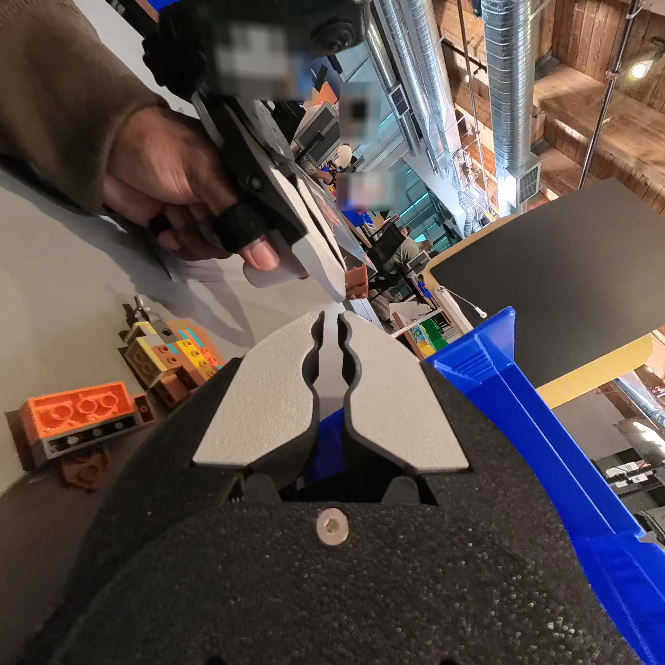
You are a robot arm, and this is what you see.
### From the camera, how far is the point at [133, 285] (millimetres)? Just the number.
189

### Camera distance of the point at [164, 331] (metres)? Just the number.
0.170

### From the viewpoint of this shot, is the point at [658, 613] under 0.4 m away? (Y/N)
Y

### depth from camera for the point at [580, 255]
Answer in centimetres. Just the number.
51.3

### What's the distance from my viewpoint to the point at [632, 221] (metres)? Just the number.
0.530

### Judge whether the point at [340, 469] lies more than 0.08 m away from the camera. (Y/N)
Y

